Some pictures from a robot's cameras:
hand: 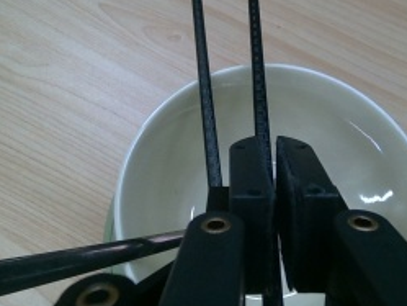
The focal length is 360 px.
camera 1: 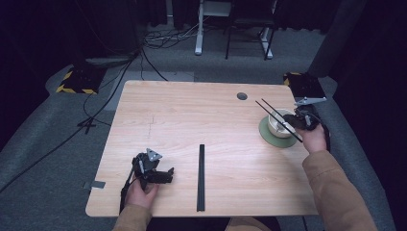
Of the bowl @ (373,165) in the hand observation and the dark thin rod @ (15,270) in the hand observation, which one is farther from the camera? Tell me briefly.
That's the bowl.

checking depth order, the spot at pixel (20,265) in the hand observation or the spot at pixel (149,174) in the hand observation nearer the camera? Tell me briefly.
The spot at pixel (20,265) in the hand observation is nearer.

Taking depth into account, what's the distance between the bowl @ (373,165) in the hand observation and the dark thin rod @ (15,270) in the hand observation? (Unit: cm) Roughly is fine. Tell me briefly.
Approximately 14 centimetres.

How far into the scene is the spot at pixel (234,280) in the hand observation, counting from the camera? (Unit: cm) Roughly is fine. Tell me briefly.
Estimated at 6 centimetres.

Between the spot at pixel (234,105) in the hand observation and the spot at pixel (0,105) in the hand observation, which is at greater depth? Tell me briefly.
That would be the spot at pixel (0,105) in the hand observation.

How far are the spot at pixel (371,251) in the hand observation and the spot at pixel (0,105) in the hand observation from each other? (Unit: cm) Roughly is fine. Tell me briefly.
About 23 centimetres.

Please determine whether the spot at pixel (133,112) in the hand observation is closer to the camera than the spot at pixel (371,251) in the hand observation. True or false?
False

